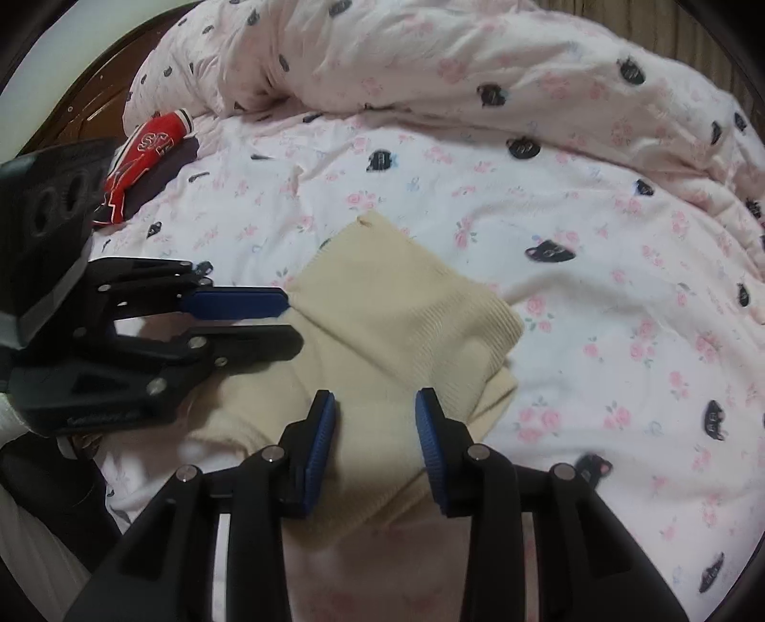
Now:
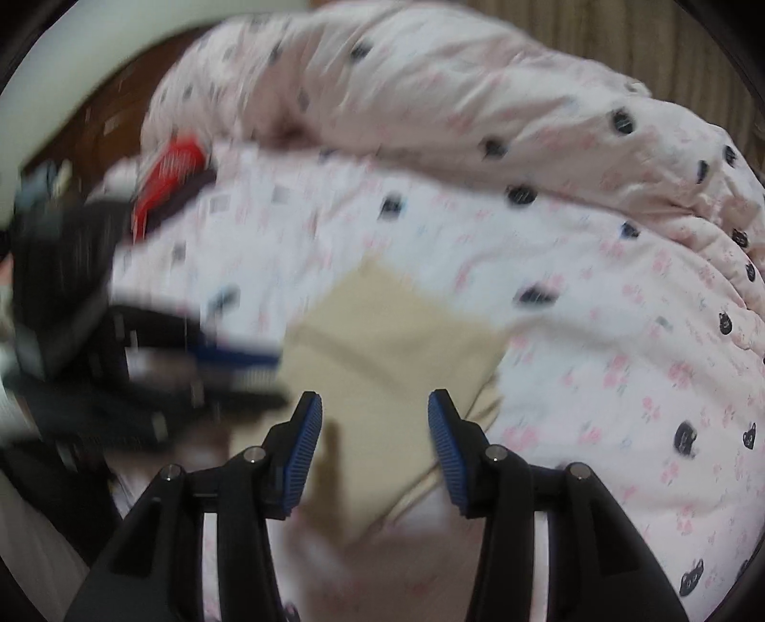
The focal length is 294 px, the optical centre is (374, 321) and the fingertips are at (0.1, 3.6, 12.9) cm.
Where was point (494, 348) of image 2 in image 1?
[507, 311]
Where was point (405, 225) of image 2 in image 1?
[396, 180]
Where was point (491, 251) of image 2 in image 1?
[495, 205]
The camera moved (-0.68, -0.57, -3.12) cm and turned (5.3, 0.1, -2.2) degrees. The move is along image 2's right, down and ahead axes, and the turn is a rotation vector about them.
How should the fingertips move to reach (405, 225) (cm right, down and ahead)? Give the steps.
In image 1: (396, 180)
Lens distortion: too large to triangulate
Estimated depth ≈ 26.2 cm
Right of the camera ≈ 2.9 cm
Down from the camera ≈ -8.9 cm
Offset = (right, down, depth) - fingertips = (2.9, -8.9, 26.2) - (0.1, 3.6, 12.9) = (2.8, -12.5, 13.3) cm
Between the fingers? no
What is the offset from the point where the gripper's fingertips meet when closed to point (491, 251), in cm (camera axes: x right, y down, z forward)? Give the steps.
In image 1: (495, 205)
Lens distortion: too large to triangulate
Estimated depth ≈ 23.2 cm
Right of the camera ≈ 10.0 cm
Down from the camera ≈ -5.9 cm
Offset = (right, down, depth) - fingertips = (10.0, -5.9, 23.2) - (0.1, 3.6, 12.9) = (9.9, -9.5, 10.3) cm
Between the fingers? no
